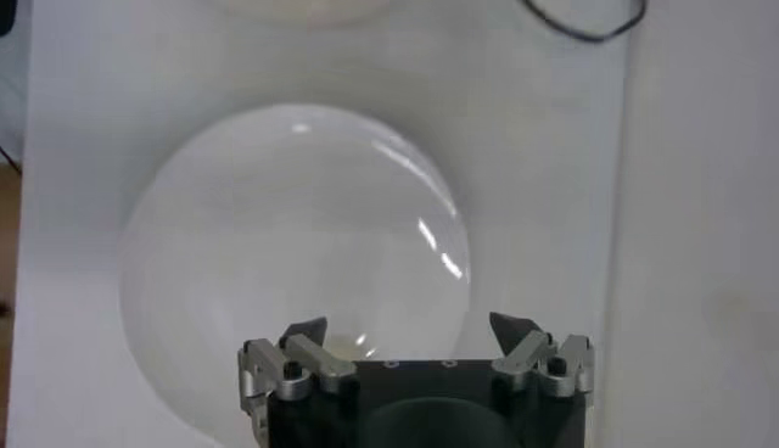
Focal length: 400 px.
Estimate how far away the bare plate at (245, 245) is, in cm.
34.9
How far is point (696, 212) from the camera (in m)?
0.405
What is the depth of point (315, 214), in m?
0.377
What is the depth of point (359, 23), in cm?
38.9
